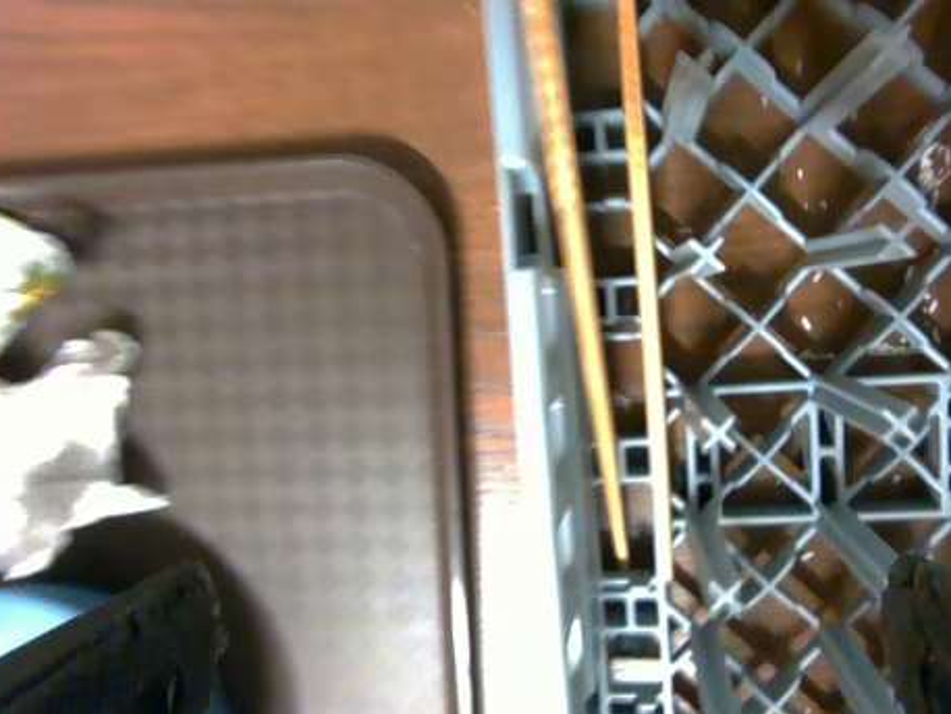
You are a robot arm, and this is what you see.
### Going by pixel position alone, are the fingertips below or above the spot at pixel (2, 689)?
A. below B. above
B.

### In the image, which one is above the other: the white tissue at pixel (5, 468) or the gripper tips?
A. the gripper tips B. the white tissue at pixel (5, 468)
B.

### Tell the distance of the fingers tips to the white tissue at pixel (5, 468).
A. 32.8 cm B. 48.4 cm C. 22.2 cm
A.

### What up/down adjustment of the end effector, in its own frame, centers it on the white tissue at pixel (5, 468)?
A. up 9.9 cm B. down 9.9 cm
B.

